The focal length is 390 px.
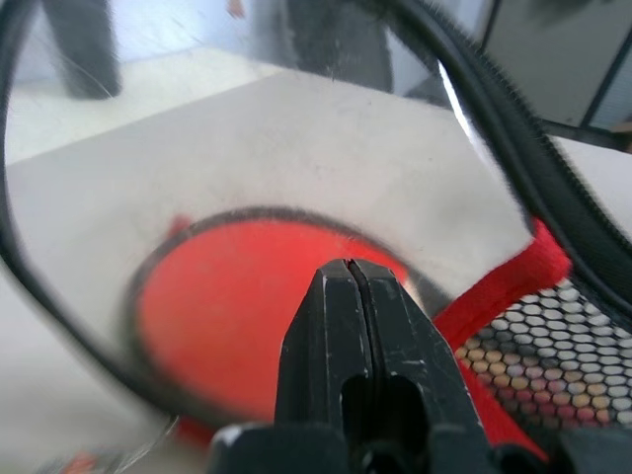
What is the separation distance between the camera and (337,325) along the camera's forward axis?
0.216ft

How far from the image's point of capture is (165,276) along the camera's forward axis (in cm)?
21.7

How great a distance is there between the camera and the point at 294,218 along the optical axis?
0.869 feet

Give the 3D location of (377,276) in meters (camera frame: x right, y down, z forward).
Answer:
(0.013, 0.007, 0.078)

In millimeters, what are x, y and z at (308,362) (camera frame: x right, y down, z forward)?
(-1, 19, 61)

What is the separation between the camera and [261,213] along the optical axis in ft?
0.87

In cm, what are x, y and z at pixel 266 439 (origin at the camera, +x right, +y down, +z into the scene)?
(-0.6, 2.6, 5.0)

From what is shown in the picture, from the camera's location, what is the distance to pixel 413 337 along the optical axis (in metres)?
0.07

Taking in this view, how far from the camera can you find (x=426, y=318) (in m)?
0.07

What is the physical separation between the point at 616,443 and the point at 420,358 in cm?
2.7

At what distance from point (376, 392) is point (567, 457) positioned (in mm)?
26

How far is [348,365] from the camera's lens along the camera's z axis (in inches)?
2.35

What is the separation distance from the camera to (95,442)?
161mm

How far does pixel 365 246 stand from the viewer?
0.25m
